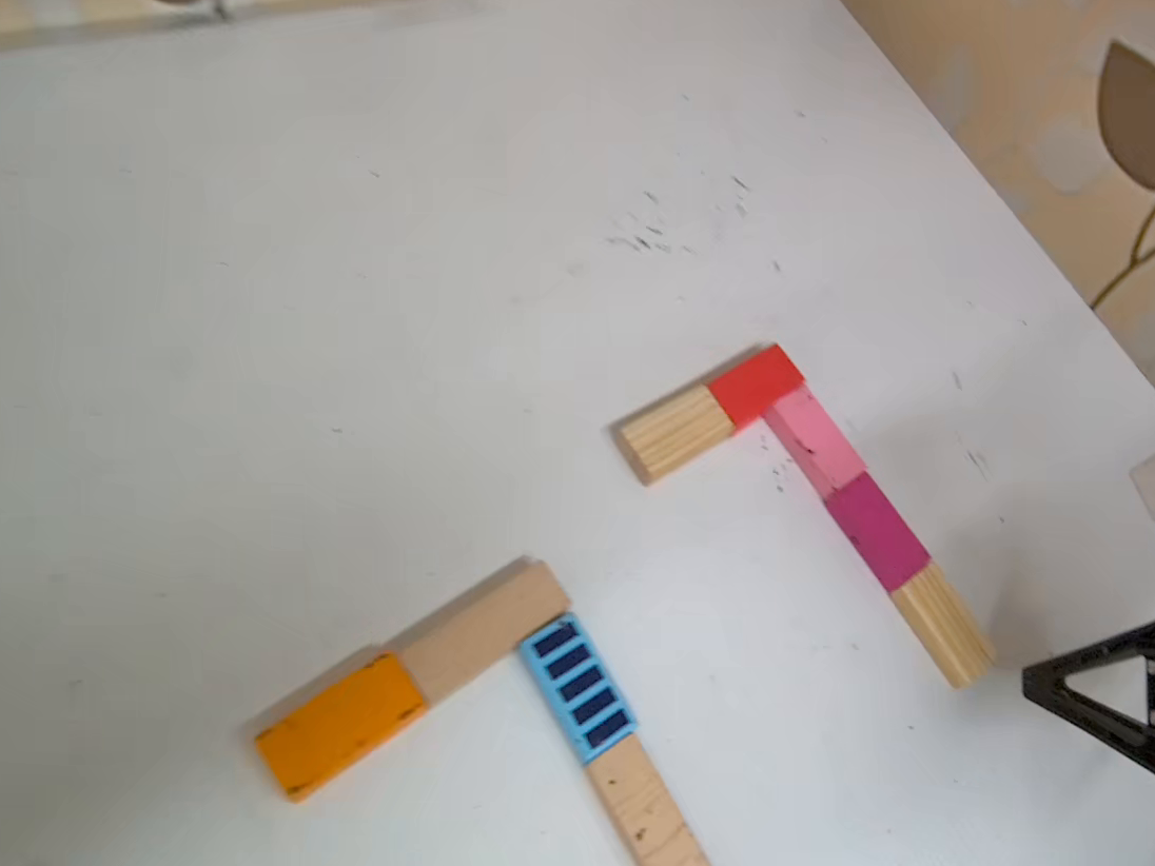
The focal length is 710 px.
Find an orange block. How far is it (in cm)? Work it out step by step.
Pixel: (341, 725)
Edges: (320, 693), (363, 757)
Apparent size = √((363 - 320)² + (757 - 693)²) = 77 px
Real size ≈ 2.9 cm
Depth = focal length · real size / apparent size = 710 · 2.9 / 77 = 26.7 cm
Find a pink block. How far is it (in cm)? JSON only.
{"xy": [815, 446], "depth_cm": 40.3}
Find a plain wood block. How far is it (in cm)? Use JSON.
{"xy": [480, 626], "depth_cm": 30.8}
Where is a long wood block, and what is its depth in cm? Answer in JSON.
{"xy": [656, 839], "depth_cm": 29.6}
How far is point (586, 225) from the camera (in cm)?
42.9
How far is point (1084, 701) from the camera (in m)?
0.330
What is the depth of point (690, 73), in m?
0.513
